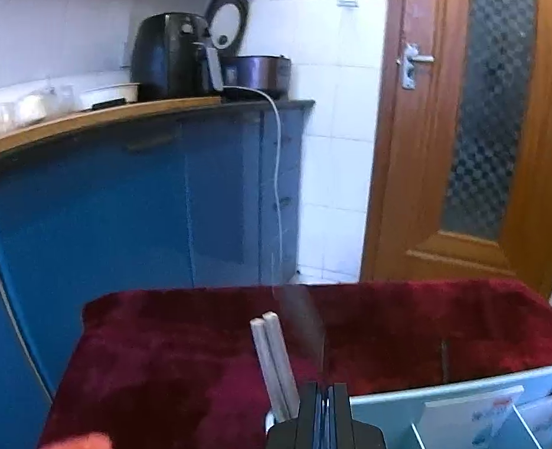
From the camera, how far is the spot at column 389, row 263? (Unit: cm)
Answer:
approximately 147.1 cm
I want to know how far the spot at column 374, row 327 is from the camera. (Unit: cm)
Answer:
approximately 35.0 cm
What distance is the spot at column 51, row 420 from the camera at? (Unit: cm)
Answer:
approximately 22.6 cm
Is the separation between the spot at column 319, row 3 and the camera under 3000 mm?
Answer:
yes
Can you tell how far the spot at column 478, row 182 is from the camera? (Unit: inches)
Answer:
approximately 48.8 in
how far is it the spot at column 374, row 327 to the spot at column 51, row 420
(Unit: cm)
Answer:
approximately 32.0 cm
